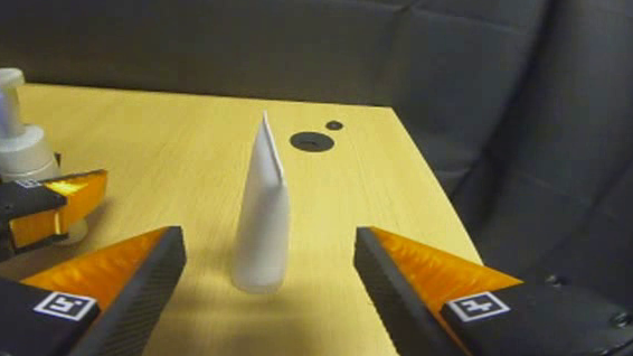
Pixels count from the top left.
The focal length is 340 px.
depth reading for the spot at (380, 155): 41 cm
additional distance the spot at (345, 1) beyond the spot at (470, 271): 29 cm
the spot at (422, 39) or the spot at (26, 149) in front: the spot at (26, 149)
the spot at (509, 74) distance from viewpoint: 52 cm
camera range to the spot at (45, 16): 33 cm
